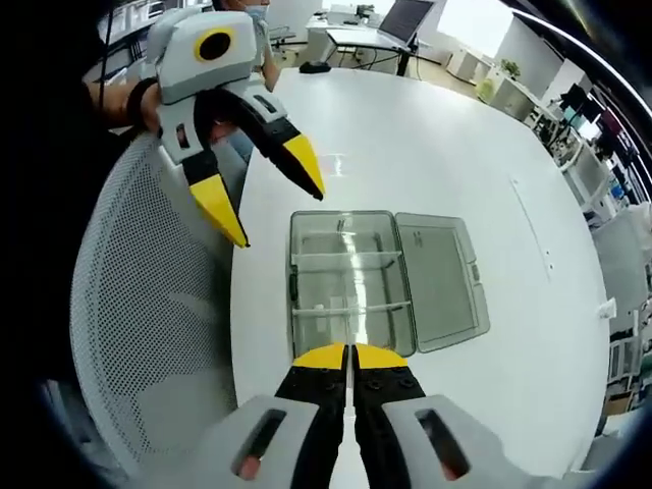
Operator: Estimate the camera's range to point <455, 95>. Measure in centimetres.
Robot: 59.1 centimeters
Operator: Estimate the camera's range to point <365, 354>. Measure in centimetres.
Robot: 9.5 centimeters
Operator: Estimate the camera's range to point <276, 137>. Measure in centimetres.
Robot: 13.3 centimeters
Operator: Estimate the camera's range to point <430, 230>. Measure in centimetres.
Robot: 26.8 centimeters
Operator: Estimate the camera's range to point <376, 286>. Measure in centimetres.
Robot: 25.4 centimeters
